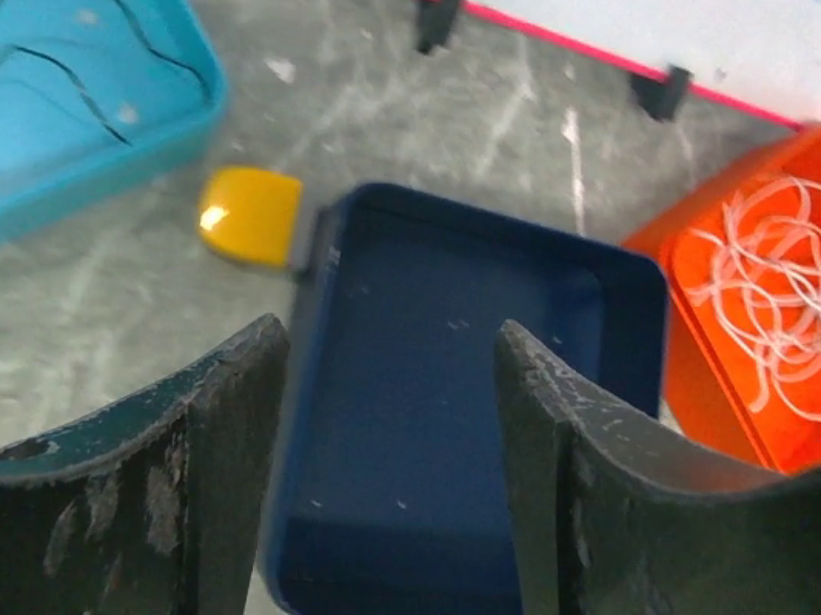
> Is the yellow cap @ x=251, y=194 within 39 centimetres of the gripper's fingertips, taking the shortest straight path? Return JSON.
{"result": true}
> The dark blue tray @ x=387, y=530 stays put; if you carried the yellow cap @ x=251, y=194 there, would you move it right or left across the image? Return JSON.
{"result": "right"}
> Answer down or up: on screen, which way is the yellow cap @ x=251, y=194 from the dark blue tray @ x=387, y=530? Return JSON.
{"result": "up"}
